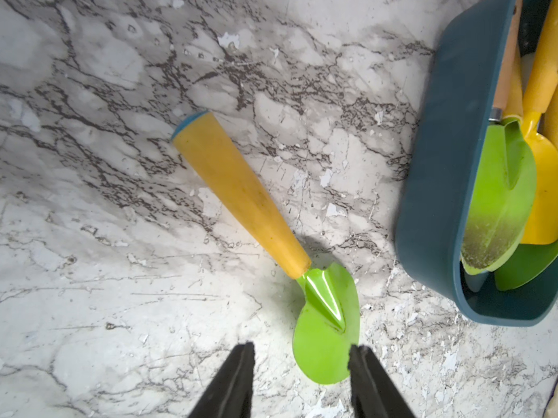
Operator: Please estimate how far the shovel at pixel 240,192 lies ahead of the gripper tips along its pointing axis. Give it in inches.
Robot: 3 in
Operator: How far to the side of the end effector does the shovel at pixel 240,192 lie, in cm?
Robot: 3 cm to the left
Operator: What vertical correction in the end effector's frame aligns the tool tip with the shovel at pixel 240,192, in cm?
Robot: 3 cm up
